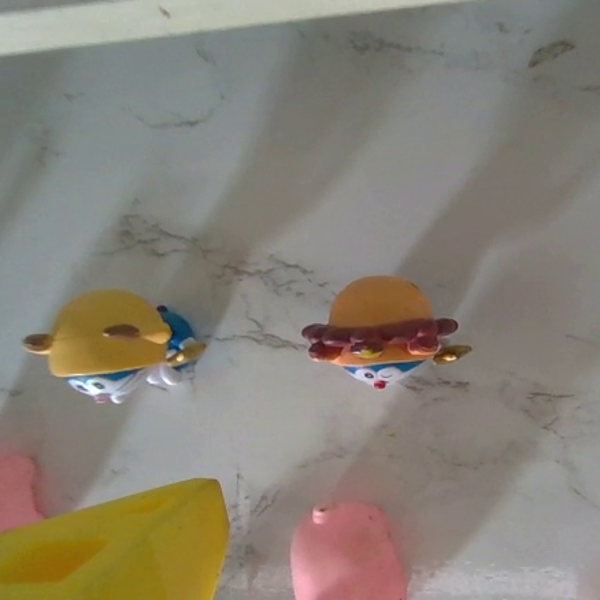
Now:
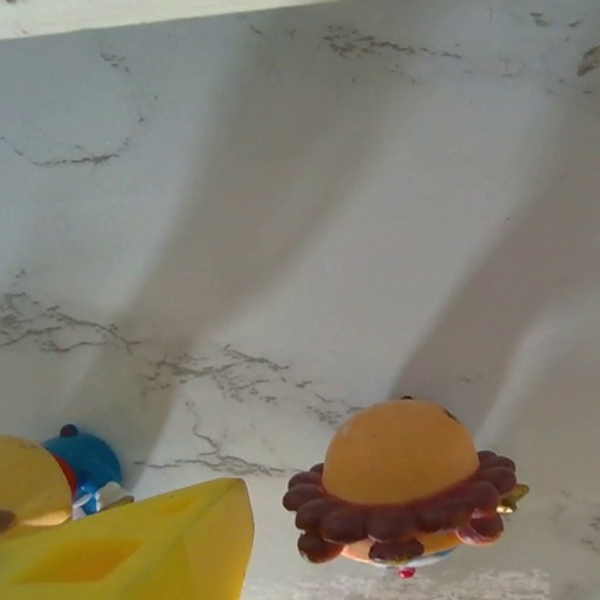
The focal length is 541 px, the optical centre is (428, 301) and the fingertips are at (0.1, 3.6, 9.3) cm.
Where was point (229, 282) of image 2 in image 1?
[275, 211]
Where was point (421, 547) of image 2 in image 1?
[382, 347]
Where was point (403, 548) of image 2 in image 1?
[371, 346]
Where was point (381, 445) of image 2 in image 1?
[363, 293]
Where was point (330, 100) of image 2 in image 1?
[351, 84]
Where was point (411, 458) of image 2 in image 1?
[381, 300]
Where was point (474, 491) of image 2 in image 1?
[421, 323]
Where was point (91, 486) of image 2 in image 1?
[177, 340]
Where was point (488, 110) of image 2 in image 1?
[462, 92]
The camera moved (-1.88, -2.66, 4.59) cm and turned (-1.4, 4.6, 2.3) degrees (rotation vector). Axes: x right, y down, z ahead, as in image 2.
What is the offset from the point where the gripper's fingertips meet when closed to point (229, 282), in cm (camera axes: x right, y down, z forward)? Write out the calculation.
Same point in image 1: (275, 211)
Lens distortion: small
With the camera's turn undone = (275, 211) rotated by (1.4, -4.6, -2.3) degrees = (222, 202)
Shift in y = 202 - 282 = -80 px
Pixels from centre = 202 - 301 = -99 px
Depth = (focal length · move down - pixels from centre · move ahead) / shift = (541 · (-2.66) - (-99) · 4.59) / (-80) = (-1439.06 - (-454.41)) / (-80) = -984.65 / (-80) = 12.3 cm
Right of the camera = (x - centre x) · depth / focal length = (229 - 428) · 12.3 / 541 = -4.5 cm
Down from the camera = (y - centre y) · depth / focal length = (282 - 301) · 12.3 / 541 = -0.4 cm
From the fingertips = (right, down, depth) - fingertips = (-4.5, -0.4, 12.3) - (0.1, 3.6, 9.3) = (-4.6, -4.0, 3.0) cm
Would closing now pinch that exact spot? no
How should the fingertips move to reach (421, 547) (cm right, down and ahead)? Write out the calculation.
Same point in image 1: (382, 347)
Lens distortion: small
With the camera's turn undone = (382, 347) rotated by (1.4, -4.6, -2.3) degrees = (340, 337)
Shift in y = 337 - 547 = -210 px
Pixels from centre = 337 - 301 = 36 px
Depth = (focal length · move down - pixels from centre · move ahead) / shift = (541 · (-2.66) - 36 · 4.59) / (-210) = (-1439.06 - 165.24) / (-210) = -1604.3 / (-210) = 7.6 cm
Right of the camera = (x - centre x) · depth / focal length = (421 - 428) · 7.6 / 541 = -0.1 cm
Down from the camera = (y - centre y) · depth / focal length = (547 - 301) · 7.6 / 541 = 3.5 cm
From the fingertips = (right, down, depth) - fingertips = (-0.1, 3.5, 7.6) - (0.1, 3.6, 9.3) = (-0.2, -0.1, -1.7) cm
Would closing now pinch that exact spot? yes
